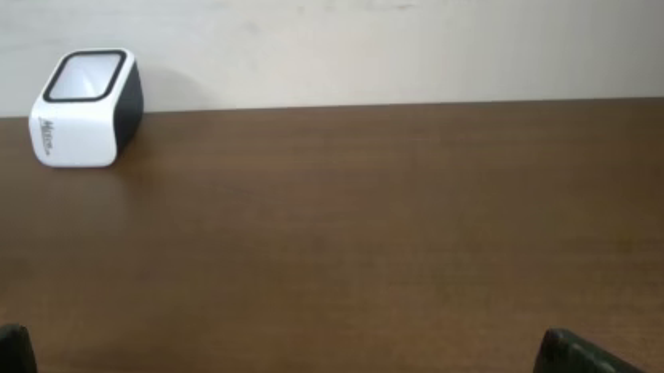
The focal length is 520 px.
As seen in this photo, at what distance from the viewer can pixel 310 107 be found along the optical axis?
62.5cm

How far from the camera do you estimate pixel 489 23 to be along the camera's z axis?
57.6 cm

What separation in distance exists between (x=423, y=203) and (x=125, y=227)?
0.250 m

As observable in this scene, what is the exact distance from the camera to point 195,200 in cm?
45.5

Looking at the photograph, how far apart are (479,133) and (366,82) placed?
144 millimetres

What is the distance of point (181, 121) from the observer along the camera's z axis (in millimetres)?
601

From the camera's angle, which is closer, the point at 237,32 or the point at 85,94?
the point at 85,94

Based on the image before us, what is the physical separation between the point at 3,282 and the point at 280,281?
0.677 feet

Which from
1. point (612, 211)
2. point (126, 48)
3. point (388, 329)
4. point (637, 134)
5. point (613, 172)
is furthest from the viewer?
point (126, 48)

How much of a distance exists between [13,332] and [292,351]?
240 millimetres

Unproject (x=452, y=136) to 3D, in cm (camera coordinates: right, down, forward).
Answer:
(12.4, -5.3, 55.0)

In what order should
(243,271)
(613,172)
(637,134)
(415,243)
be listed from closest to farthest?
(243,271), (415,243), (613,172), (637,134)

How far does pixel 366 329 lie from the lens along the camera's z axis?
0.326 metres

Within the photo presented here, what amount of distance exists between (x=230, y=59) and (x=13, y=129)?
284 mm

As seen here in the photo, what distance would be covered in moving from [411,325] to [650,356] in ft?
0.429

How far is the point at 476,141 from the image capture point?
537 millimetres

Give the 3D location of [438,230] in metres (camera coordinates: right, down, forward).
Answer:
(0.081, 0.033, 0.412)

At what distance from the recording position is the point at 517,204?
1.436 feet

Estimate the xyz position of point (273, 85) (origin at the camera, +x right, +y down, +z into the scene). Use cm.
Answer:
(-7.0, -12.2, 61.3)

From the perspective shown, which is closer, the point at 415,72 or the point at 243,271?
the point at 243,271

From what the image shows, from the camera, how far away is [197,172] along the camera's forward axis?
0.498 meters

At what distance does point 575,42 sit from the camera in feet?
1.929

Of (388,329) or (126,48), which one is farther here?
(126,48)
